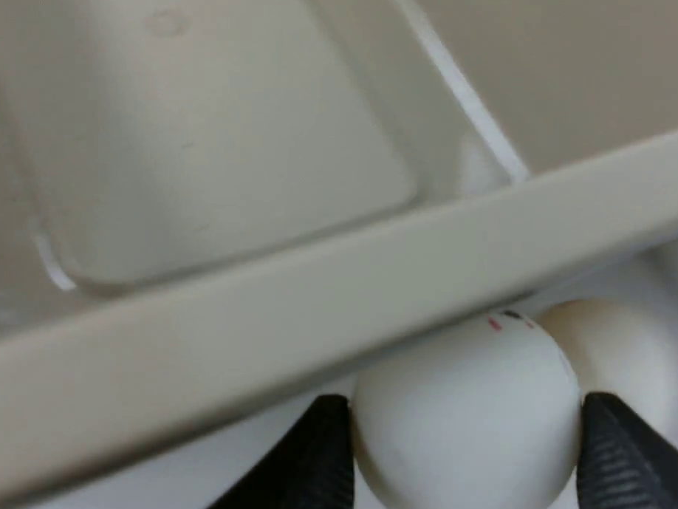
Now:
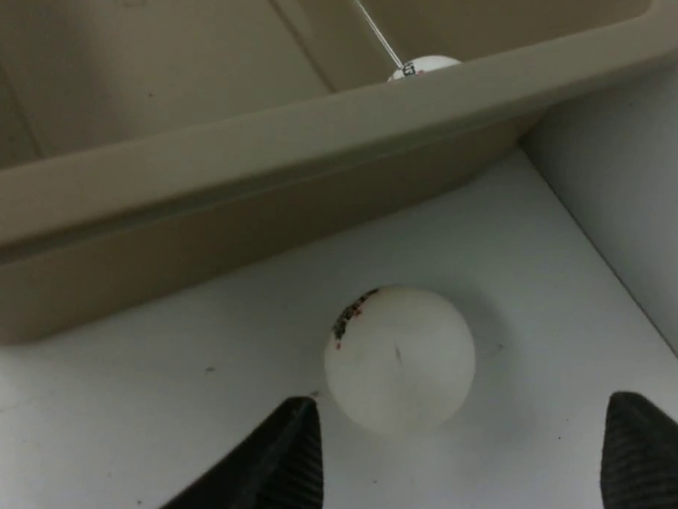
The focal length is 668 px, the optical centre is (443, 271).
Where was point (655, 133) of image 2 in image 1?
out of view
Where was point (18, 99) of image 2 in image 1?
[22, 146]
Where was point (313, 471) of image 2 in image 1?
on the gripper
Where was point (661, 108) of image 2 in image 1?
out of view
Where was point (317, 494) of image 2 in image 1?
on the gripper
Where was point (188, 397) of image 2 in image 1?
out of view
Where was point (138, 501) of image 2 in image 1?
out of view
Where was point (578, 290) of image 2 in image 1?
out of view
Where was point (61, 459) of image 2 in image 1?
out of view
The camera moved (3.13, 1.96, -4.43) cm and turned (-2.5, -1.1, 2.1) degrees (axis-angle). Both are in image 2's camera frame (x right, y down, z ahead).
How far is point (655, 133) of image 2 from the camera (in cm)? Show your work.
In image 1: out of view, so can't triangulate
Depth ≈ 22.5 cm
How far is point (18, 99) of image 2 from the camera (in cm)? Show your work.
In image 1: (22, 146)
Lens distortion: small
Corrected for the turn = (22, 146) rotated by (2.5, 1.1, -2.1) degrees = (31, 133)
Shift in y = 133 - 99 = 34 px
Pixels from centre = 133 - 271 = -138 px
Depth = (focal length · move down - pixels from centre · move ahead) / shift = (668 · 1.96 - (-138) · (-4.43)) / 34 = (1309.28 - 611.34) / 34 = 697.94 / 34 = 20.5 cm
